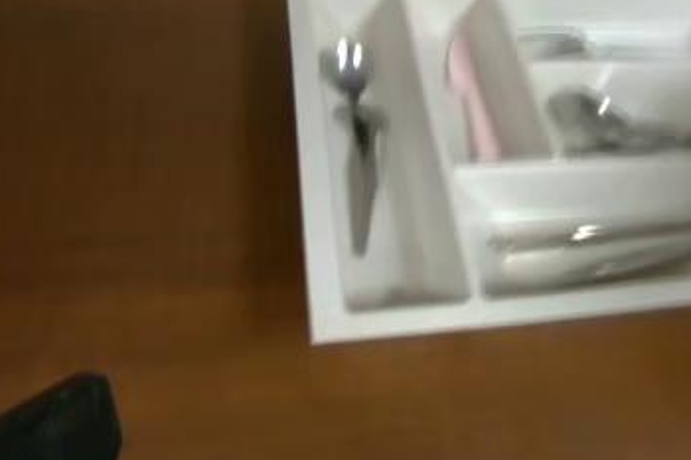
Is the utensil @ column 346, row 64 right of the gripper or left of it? left
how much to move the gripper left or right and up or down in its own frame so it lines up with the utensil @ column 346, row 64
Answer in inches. 2.5 to the left, then 2.9 down
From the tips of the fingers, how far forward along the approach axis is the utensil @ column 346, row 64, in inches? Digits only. 17.0
